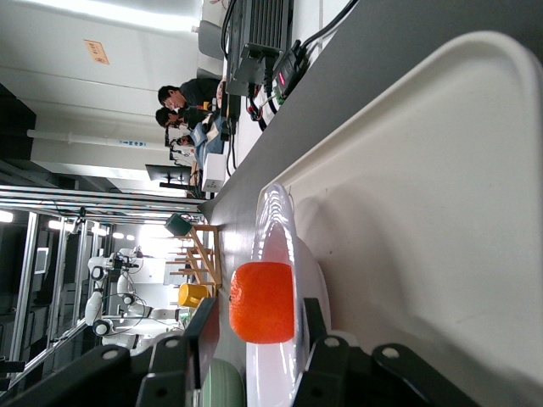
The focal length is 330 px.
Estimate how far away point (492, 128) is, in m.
0.119
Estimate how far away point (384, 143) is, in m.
0.185
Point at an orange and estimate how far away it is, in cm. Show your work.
Position in the image: (260, 288)
Opposite edges: (261, 262), (261, 342)
Size in pixels = 342 - 262 = 80 px
True size: about 5.8 cm
Distance from the camera = focal length * true size / size in pixels = 330 * 5.8 / 80 = 23.9 cm
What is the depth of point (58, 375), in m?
0.100
